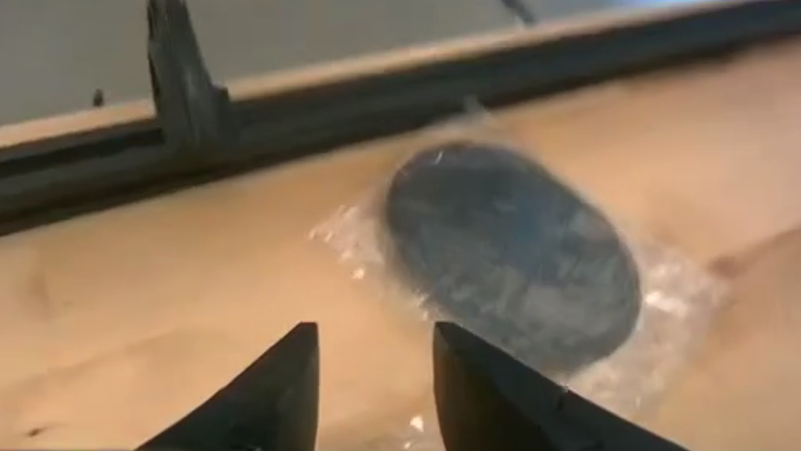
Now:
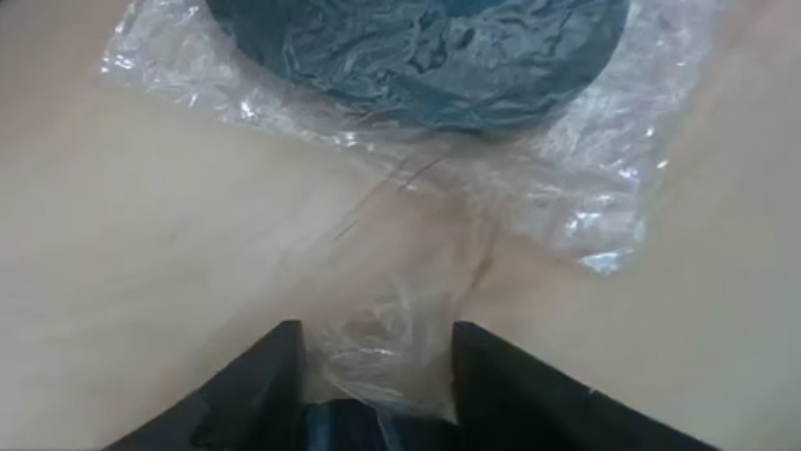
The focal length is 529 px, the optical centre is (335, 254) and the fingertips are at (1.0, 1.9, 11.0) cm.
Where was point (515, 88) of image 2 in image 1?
[559, 342]
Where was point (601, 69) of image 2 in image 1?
[614, 349]
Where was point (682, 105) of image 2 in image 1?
[661, 391]
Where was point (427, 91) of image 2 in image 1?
[505, 324]
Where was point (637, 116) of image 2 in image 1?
[631, 388]
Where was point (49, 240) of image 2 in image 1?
[239, 325]
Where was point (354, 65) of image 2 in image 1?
[463, 293]
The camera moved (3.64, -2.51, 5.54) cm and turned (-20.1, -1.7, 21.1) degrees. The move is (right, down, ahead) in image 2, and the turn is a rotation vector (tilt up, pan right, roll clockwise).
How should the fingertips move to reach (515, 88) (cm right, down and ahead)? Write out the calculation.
Same point in image 1: (559, 342)
Lens distortion: small
Corrected for the turn = (559, 342) rotated by (20.1, 1.7, -21.1) degrees = (567, 64)
Shift in x = 567 − 515 = 52 px
Pixels from centre = 567 − 335 = 232 px
Depth = (focal length × move right − pixels from centre × move ahead) / shift = (529 × 3.64 − 232 × 5.54) / 52 = (1925.56 − 1285.28) / 52 = 640.28 / 52 = 12.3 cm
Right of the camera = (x − centre x) × depth / focal length = (515 − 335) × 12.3 / 529 = 4.2 cm
Down from the camera = (y − centre y) × depth / focal length = (88 − 254) × 12.3 / 529 = -3.9 cm
From the fingertips = (right, down, depth) − fingertips = (4.2, -3.9, 12.3) − (1.0, 1.9, 11.0) = (3.2, -5.8, 1.3) cm
Between the fingers? no
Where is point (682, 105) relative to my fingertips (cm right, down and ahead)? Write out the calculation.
Same point in image 1: (661, 391)
Lens distortion: small, but the parallax is too slight for a reliable depth
Depth ≈ 12.0 cm
Right of the camera = (x − centre x) × depth / focal length = (682 − 335) × 12.0 / 529 = 7.9 cm
Down from the camera = (y − centre y) × depth / focal length = (105 − 254) × 12.0 / 529 = -3.4 cm
From the fingertips = (right, down, depth) − fingertips = (7.9, -3.4, 12.0) − (1.0, 1.9, 11.0) = (6.9, -5.3, 1.0) cm
Between the fingers? no
